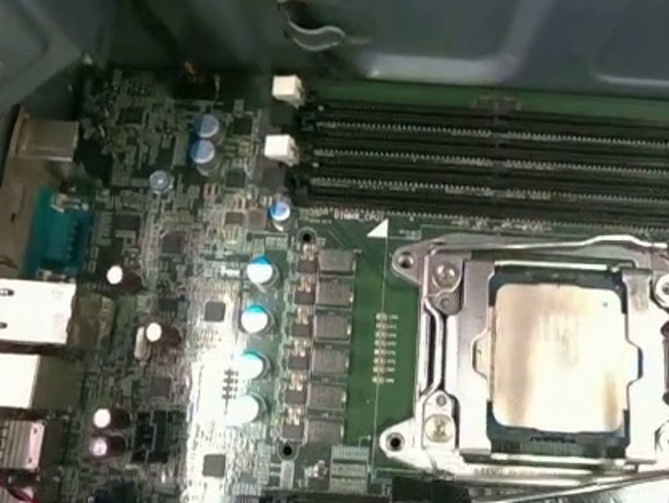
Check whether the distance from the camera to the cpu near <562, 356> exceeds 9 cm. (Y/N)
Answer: Y.
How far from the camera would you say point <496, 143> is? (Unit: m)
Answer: 0.208 m.
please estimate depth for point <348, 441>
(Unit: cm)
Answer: 19.2 cm.
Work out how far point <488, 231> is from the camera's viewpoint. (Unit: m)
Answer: 0.205 m.
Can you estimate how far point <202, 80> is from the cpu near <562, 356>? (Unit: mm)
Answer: 147 mm.
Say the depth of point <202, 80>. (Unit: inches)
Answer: 8.5 in.
